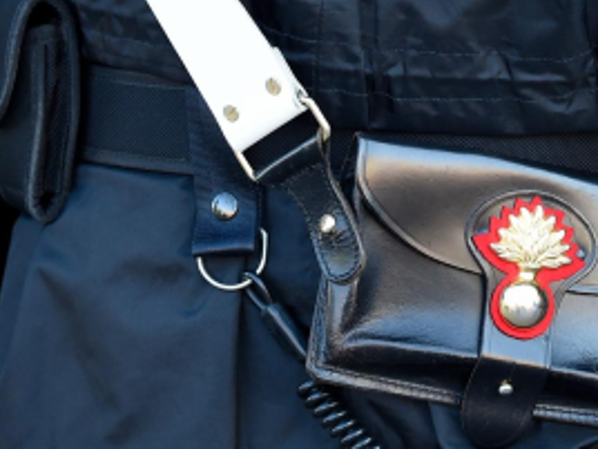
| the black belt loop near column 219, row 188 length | 8 centimetres |
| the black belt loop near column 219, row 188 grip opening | 3 centimetres |
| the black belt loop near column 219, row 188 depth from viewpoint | 137 centimetres |
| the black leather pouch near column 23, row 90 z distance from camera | 141 centimetres |
